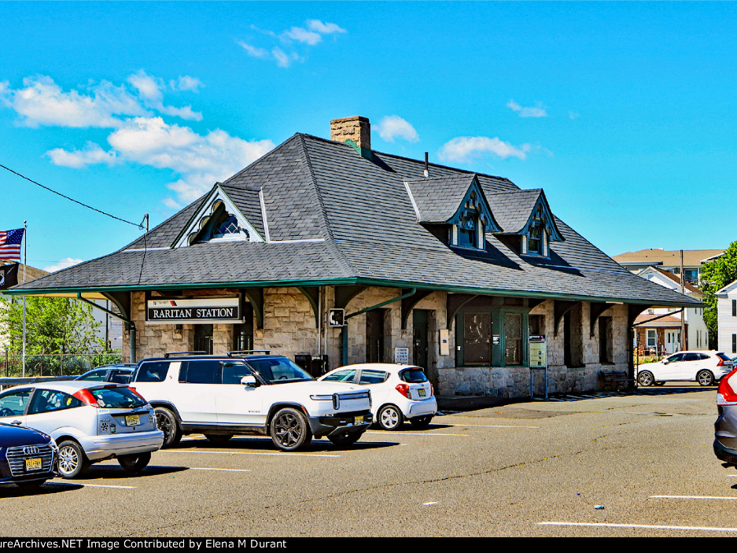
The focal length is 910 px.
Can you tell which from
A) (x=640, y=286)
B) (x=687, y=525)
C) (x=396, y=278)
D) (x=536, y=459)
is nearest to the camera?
(x=687, y=525)

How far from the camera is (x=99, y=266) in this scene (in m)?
27.6

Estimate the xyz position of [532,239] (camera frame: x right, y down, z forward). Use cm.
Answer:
(624, -140, 3453)

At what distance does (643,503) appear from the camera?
10.5 m

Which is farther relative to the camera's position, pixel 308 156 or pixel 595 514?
pixel 308 156

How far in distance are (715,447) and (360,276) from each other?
1172 centimetres

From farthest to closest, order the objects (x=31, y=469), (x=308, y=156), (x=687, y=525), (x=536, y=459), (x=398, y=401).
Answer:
1. (x=308, y=156)
2. (x=398, y=401)
3. (x=536, y=459)
4. (x=31, y=469)
5. (x=687, y=525)

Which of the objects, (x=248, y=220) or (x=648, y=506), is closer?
(x=648, y=506)

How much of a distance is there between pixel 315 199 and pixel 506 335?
7.83m

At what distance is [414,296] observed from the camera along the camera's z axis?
26.1 meters

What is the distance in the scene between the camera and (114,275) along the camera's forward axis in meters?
26.3

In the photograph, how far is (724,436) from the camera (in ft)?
38.6

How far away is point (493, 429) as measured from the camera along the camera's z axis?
2039cm

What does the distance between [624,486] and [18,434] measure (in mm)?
7940

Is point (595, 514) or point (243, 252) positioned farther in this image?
point (243, 252)

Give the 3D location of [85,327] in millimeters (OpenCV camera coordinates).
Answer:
(-17974, 3244, 57634)

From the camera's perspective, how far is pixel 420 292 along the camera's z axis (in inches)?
1036

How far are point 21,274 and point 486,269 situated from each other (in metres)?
44.4

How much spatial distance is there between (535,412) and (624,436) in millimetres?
6008

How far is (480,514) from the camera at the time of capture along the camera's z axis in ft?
32.5

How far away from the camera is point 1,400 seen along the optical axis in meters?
14.1

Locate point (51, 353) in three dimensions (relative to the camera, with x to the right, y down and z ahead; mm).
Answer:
(-18889, 4593, 54098)

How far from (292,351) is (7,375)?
69.5 ft
